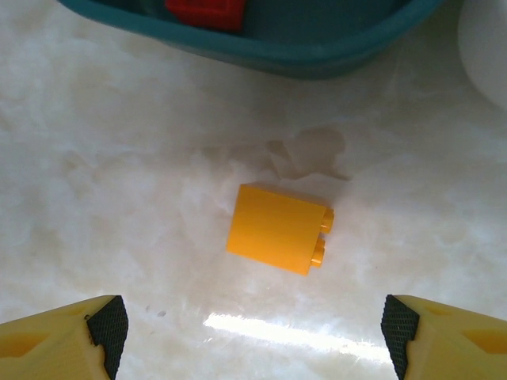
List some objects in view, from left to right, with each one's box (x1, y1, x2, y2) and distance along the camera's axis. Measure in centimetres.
1. teal plastic container: [59, 0, 444, 79], 15.4 cm
2. orange toy block: [227, 184, 334, 276], 13.5 cm
3. white round object: [458, 0, 507, 110], 10.6 cm

